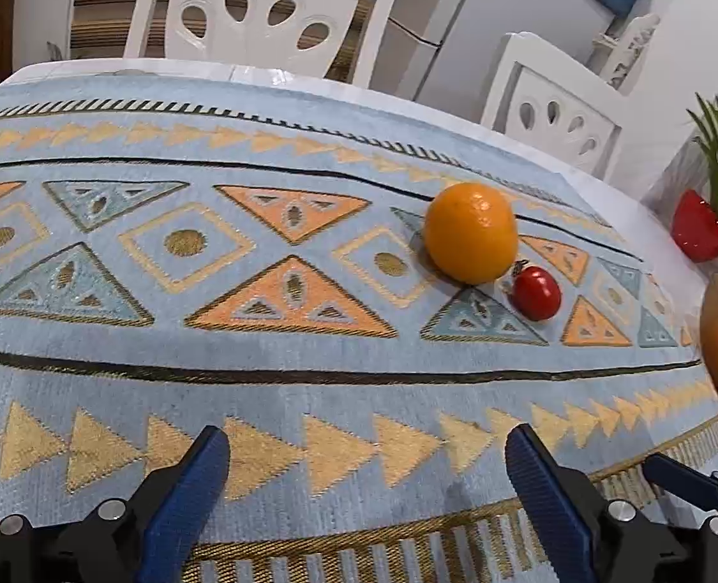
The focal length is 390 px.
| farthest of the spot at (84, 467) and the spot at (134, 500) | spot at (84, 467) |
| distance camera to the spot at (550, 198) (centimeters) | 36.0 |
| farther of the spot at (136, 194) and the spot at (50, 328) | spot at (136, 194) |
| range to the spot at (245, 347) (centimeters) | 14.1 |
| the spot at (550, 198) distance from the spot at (245, 347) (centimeters) | 34.2 |
| the spot at (413, 309) camera range (centimeters) | 18.4 |
| straight-line distance the spot at (413, 309) to the spot at (134, 500) (centimeters) | 14.3 |
